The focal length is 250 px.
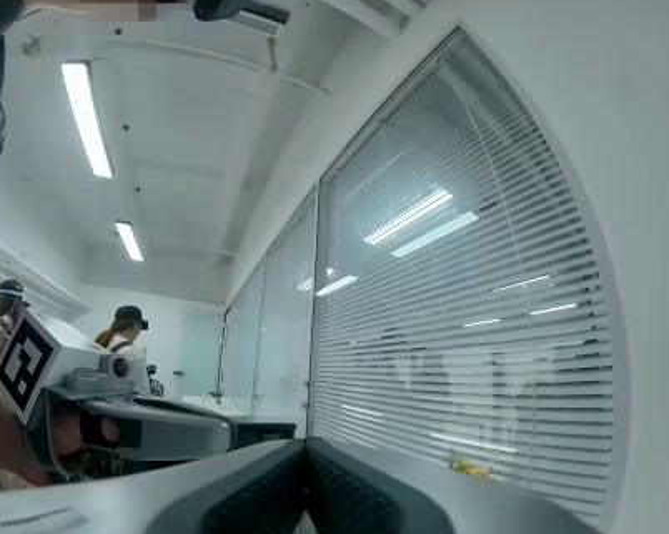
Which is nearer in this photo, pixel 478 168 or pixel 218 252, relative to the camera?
pixel 478 168

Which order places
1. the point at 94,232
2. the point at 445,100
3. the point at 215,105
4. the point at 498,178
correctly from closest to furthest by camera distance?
the point at 498,178 → the point at 445,100 → the point at 215,105 → the point at 94,232

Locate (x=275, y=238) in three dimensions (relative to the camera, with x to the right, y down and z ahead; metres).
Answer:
(-0.523, -0.261, 2.229)

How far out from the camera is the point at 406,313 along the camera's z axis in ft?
2.348

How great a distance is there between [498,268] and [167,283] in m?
5.284

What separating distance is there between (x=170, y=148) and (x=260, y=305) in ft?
7.145

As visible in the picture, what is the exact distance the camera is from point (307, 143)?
6.546 feet

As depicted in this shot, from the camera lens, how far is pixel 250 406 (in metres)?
1.848

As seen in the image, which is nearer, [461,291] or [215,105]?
[461,291]

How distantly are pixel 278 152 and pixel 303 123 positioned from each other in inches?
26.10

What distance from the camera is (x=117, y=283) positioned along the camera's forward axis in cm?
380.3

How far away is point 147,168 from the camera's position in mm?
2718

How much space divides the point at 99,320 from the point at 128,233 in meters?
2.057

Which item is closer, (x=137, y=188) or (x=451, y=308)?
(x=451, y=308)

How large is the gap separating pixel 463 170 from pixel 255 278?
240.3cm

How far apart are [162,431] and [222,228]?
14.043 ft

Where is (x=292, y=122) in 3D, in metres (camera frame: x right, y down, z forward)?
(-0.411, -1.521, 2.500)

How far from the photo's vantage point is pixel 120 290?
3.800 m

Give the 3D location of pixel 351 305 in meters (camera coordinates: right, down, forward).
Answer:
(0.069, 0.147, 0.972)

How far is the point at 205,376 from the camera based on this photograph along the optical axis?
4076 millimetres

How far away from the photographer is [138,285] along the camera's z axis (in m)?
4.021

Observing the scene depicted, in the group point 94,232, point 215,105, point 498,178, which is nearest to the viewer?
point 498,178

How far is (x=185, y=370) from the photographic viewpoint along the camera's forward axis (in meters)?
3.924
